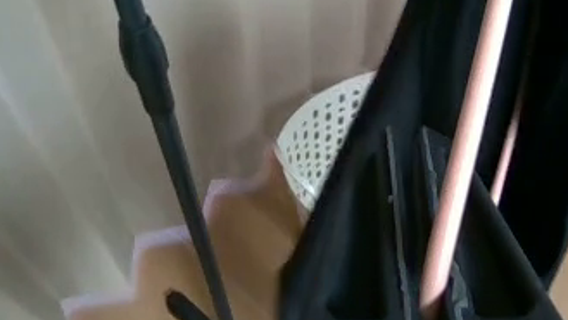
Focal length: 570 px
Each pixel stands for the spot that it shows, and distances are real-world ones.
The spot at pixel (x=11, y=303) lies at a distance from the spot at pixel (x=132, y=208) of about 25 cm.
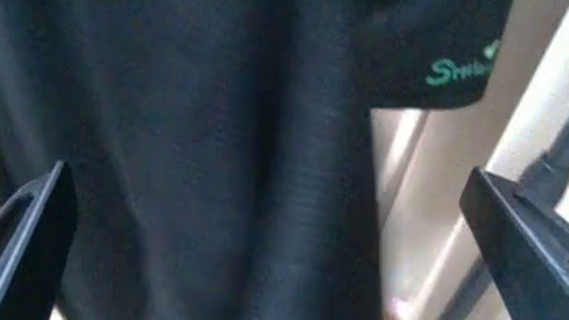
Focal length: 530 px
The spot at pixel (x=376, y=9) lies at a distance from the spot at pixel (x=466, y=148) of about 38 cm.
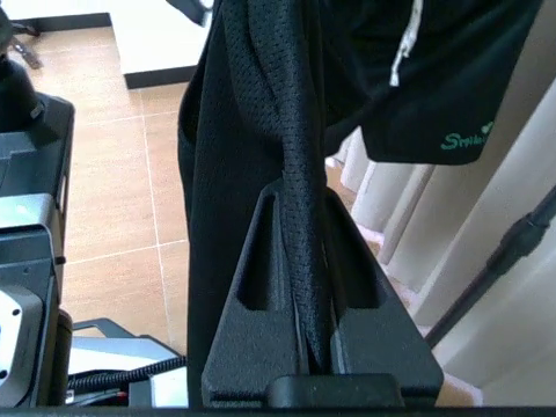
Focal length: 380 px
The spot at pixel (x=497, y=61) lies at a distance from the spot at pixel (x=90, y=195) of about 140 cm.
